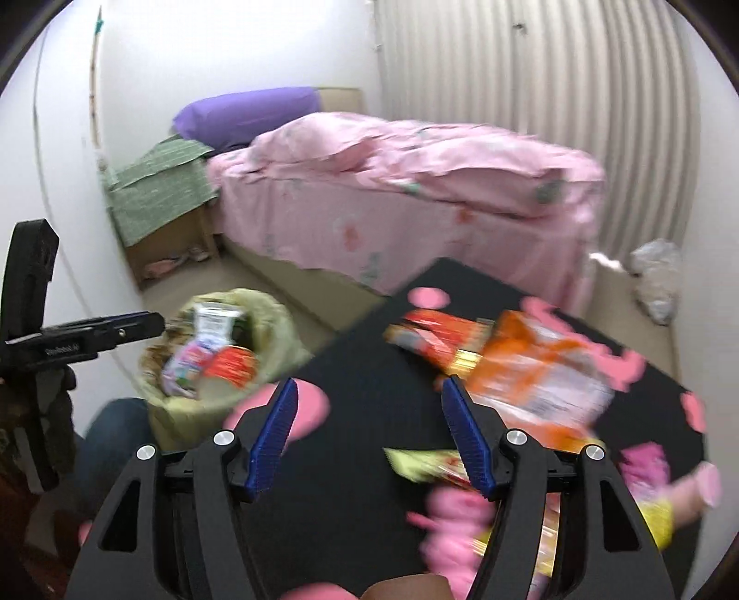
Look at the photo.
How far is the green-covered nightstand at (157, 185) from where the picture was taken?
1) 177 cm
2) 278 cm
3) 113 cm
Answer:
3) 113 cm
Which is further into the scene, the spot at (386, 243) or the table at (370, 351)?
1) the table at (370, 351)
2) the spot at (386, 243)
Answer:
2) the spot at (386, 243)
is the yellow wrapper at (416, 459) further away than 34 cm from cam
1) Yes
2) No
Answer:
2) No
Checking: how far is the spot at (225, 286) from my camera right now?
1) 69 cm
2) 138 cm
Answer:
2) 138 cm
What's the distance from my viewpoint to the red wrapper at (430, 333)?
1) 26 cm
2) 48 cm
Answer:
1) 26 cm
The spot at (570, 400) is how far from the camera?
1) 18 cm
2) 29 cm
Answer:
1) 18 cm
